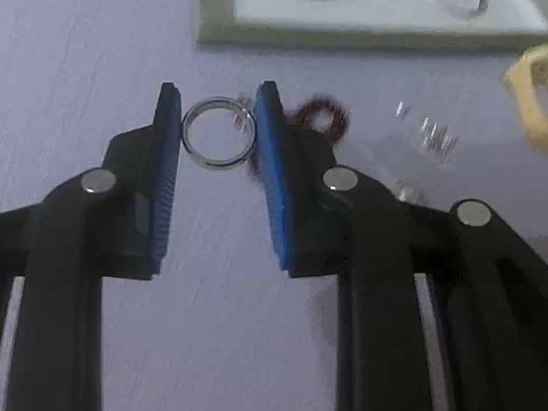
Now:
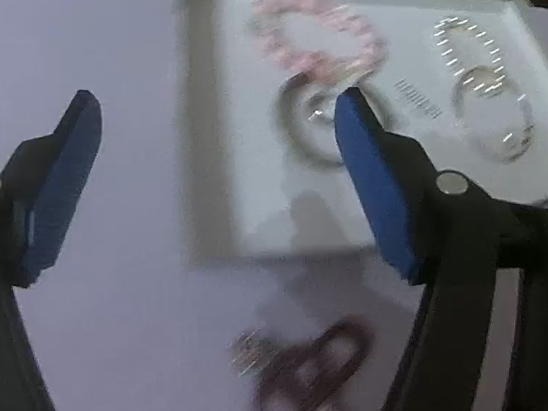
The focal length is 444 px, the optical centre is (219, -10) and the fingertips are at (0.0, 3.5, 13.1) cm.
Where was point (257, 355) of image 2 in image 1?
[253, 109]
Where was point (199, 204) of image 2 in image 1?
[207, 2]
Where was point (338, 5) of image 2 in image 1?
out of view
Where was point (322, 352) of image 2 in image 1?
[307, 121]
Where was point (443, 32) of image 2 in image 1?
out of view
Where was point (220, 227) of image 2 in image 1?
[223, 9]
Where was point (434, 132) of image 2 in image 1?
out of view
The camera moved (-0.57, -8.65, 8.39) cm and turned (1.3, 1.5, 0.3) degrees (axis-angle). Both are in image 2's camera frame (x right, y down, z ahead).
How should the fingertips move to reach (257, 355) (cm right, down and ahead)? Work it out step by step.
In image 1: (253, 109)
Lens distortion: too large to triangulate
Depth ~ 14.2 cm
Right of the camera ~ 1.6 cm
Down from the camera ~ 15.7 cm
From the fingertips = (right, down, depth) - fingertips = (1.6, 15.7, 14.2) - (0.0, 3.5, 13.1) = (1.6, 12.2, 1.1) cm
Is that point where the fingertips would close? no
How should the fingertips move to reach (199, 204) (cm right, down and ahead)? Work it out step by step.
In image 1: (207, 2)
Lens distortion: too large to triangulate
Depth ~ 19.5 cm
Right of the camera ~ -0.9 cm
Down from the camera ~ 10.3 cm
From the fingertips = (right, down, depth) - fingertips = (-0.9, 10.3, 19.5) - (0.0, 3.5, 13.1) = (-0.9, 6.8, 6.4) cm
Is that point where the fingertips would close? no
